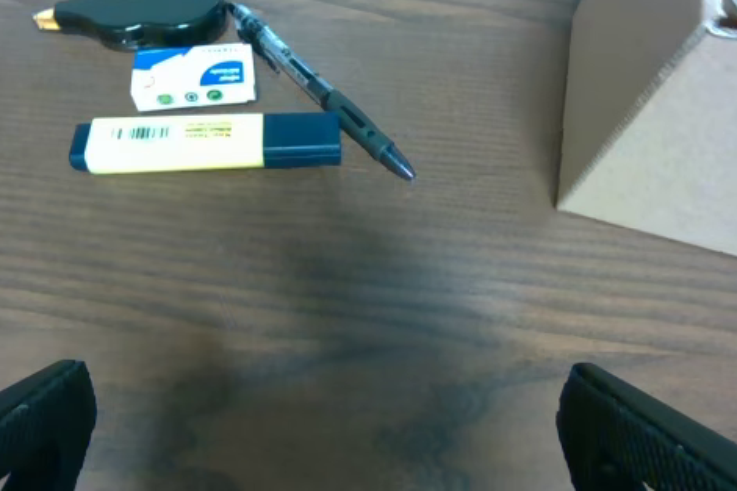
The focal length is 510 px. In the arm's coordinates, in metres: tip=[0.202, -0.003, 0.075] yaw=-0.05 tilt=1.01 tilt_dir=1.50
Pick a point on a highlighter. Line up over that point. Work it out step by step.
Highlighter: at (202, 144)
Where the gripper would land: (311, 449)
Offset right in the image ~ -0.049 m
Offset up in the image ~ 0.116 m
Image right, in the arm's axes = (cos(yaw), sin(yaw)) = (cos(-0.05), sin(-0.05)) = (0.999, -0.050)
Image up, in the arm's axes = (-sin(yaw), cos(yaw)) = (0.050, 0.999)
Move = offset right * image right + offset up * image up = -0.049 * (0.999, -0.050) + 0.116 * (0.050, 0.999) = (-0.043, 0.118) m
Goal = tip + move = (0.202, -0.003) + (-0.043, 0.118) = (0.159, 0.115) m
Length of the move = sqrt((-0.043)**2 + 0.118**2) = 0.126 m
Already lined up (within 0.02 m)? 0.126 >= 0.02, so no
